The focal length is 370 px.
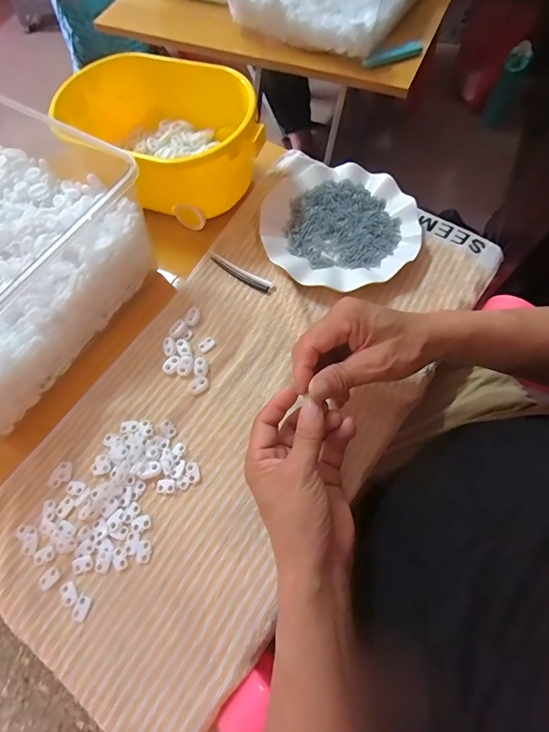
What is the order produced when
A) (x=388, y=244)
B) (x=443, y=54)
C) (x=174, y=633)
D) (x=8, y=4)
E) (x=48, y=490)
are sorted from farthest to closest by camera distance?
(x=8, y=4), (x=443, y=54), (x=388, y=244), (x=48, y=490), (x=174, y=633)

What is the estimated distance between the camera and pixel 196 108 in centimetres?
48.2

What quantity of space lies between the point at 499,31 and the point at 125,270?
55.81 inches

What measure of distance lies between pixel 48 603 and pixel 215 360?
26.2cm

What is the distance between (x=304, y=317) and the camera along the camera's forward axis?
0.41 metres

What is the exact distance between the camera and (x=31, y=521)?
345mm

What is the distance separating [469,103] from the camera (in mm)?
1261

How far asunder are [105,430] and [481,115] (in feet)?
5.21

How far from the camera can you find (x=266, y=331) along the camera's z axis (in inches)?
16.04

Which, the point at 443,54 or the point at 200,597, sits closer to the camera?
the point at 200,597

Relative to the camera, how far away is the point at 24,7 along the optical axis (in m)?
1.60

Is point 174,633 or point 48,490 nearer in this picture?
point 174,633

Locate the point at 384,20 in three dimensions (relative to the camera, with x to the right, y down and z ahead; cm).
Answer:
(16.6, -52.0, 55.3)

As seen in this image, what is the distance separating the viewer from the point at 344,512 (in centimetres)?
29.7

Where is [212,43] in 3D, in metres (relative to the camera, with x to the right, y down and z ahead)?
(-0.110, -0.572, 0.652)

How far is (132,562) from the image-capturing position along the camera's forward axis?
32.7 centimetres

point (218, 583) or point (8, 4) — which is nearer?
point (218, 583)

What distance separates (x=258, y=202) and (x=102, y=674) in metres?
0.51

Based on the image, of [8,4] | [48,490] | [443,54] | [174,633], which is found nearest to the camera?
[174,633]

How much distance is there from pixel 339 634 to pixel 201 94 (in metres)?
0.58

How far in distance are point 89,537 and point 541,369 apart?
0.44 meters

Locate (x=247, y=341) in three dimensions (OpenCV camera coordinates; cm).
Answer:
(-3.0, -2.8, 40.7)

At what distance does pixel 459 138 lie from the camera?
135.7cm
